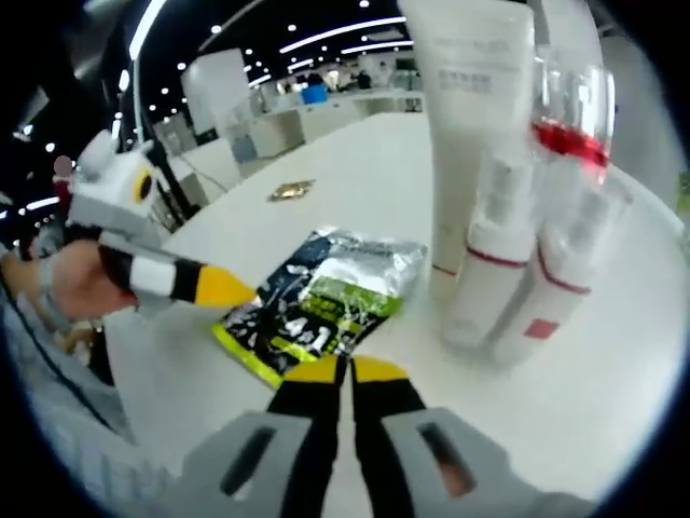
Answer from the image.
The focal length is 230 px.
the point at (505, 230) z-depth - 0.065 m
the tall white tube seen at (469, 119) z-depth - 0.067 m
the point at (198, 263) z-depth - 0.142 m
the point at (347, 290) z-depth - 0.170 m
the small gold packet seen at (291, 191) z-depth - 0.340 m
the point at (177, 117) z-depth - 2.936 m
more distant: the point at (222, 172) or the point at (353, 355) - the point at (222, 172)
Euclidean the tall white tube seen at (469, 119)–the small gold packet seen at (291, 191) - 0.309 m
